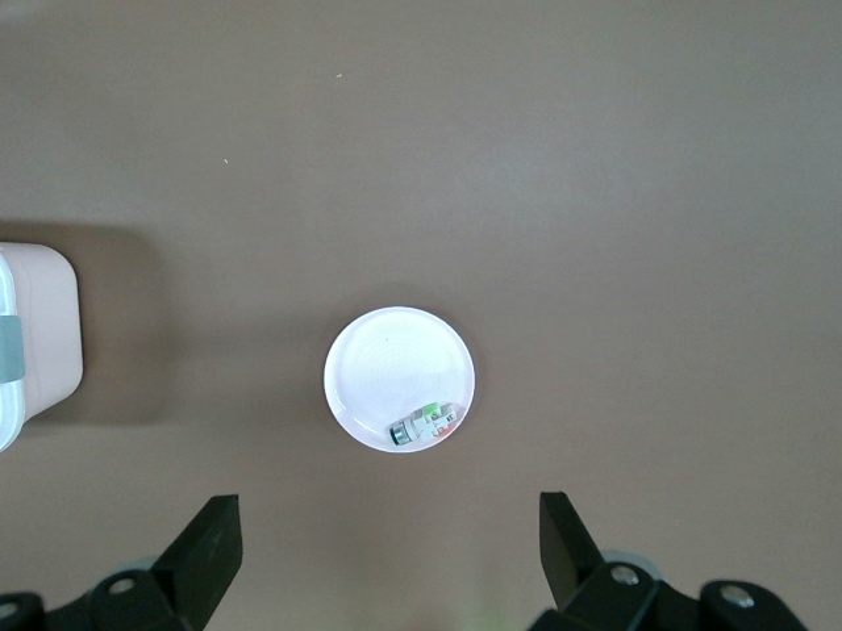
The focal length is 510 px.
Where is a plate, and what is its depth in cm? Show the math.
Location: (399, 360)
Edge pixels: (347, 327), (452, 432)
Apparent span = √((452 − 347)² + (432 − 327)²) = 148 px
Real span ≈ 18.1 cm
Distance = focal length × real span ÷ apparent span = 510 × 18.1 ÷ 148 = 62.4 cm
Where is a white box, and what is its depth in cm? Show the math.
Location: (40, 295)
Edge pixels: (41, 246), (41, 410)
Apparent span = 410 − 246 = 164 px
Real span ≈ 18.7 cm
Distance = focal length × real span ÷ apparent span = 510 × 18.7 ÷ 164 = 58.2 cm
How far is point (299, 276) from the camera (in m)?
0.622
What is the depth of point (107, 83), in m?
0.590
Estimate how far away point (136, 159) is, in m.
0.603
